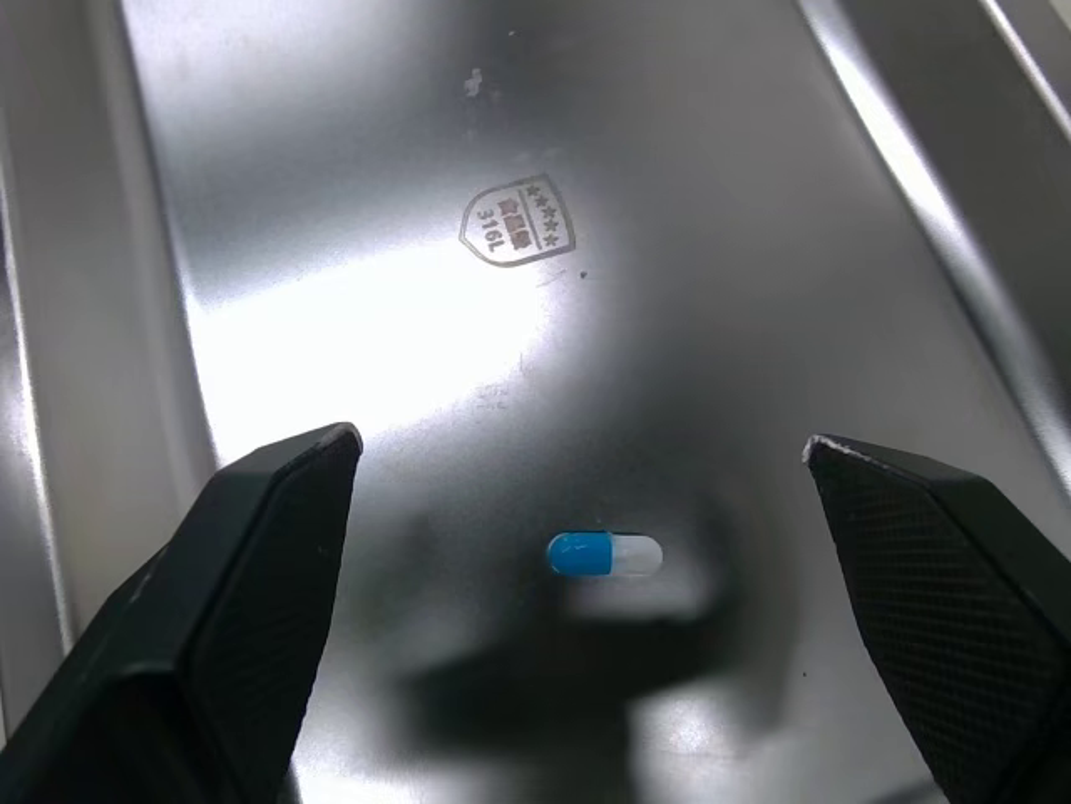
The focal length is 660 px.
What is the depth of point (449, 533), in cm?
12.1
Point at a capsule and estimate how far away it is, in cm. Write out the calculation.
Pixel: (581, 553)
Opposite edges: (548, 553), (661, 553)
Apparent span = 661 - 548 = 113 px
Physical span ≈ 2.1 cm
Depth = focal length · physical span / apparent span = 660 · 2.1 / 113 = 12.3 cm
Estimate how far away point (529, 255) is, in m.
0.135
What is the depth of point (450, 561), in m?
0.119
